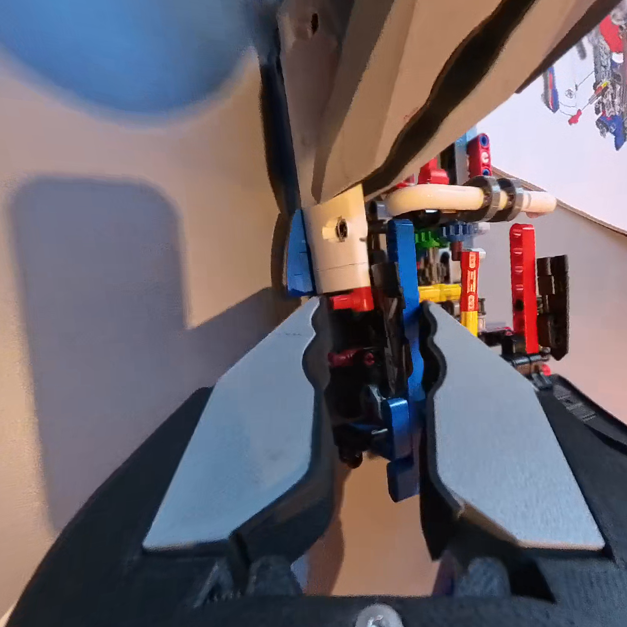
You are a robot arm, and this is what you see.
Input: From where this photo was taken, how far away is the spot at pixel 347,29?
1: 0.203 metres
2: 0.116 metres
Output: 2
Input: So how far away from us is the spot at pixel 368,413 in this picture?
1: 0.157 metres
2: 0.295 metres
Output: 1
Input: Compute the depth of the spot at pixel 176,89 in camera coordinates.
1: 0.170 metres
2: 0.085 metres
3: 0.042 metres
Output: 1
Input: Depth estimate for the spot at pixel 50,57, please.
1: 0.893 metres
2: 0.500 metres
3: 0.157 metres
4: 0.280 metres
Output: 3
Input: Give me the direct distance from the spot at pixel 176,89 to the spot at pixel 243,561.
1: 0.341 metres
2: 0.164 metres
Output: 2
